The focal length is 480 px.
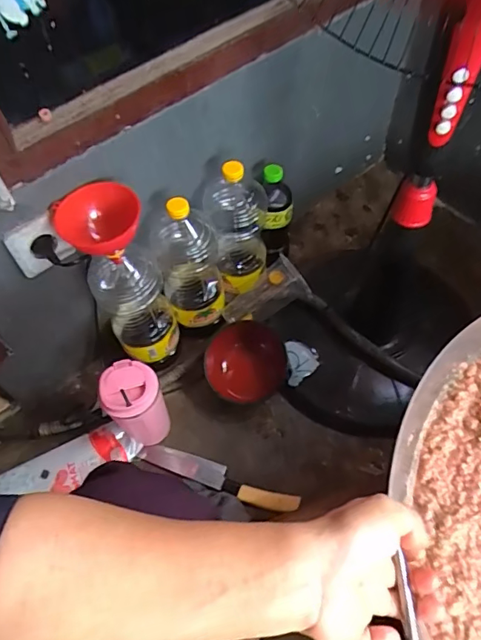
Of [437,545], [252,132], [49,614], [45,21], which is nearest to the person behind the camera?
[49,614]

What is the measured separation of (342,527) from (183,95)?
0.58 metres

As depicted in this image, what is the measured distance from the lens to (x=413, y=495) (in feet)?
1.59

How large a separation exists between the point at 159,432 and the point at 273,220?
16.33 inches

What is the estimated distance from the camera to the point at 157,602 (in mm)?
262

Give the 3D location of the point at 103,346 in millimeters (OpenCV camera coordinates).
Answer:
(-245, 47, 855)

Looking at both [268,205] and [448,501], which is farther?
[268,205]

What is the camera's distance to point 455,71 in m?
0.45

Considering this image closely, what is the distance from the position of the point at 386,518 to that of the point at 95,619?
0.579 feet

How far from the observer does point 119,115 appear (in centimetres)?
59.9

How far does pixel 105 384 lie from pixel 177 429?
19.0 cm

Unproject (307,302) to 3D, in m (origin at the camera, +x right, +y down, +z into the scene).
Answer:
(0.120, -0.031, 0.857)

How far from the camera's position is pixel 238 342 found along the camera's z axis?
83.7 centimetres

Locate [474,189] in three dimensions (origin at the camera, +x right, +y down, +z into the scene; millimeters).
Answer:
(480, -270, 982)

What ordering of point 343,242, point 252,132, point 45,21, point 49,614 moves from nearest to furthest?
1. point 49,614
2. point 45,21
3. point 252,132
4. point 343,242

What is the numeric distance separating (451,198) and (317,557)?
0.94m

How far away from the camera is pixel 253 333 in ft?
2.76

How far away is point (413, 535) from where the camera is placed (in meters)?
0.31

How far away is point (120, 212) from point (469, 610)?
0.57 m

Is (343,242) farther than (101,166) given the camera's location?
Yes

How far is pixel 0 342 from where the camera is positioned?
0.71 metres

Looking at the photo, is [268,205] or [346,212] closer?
[268,205]

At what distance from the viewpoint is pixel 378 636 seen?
32.7 centimetres
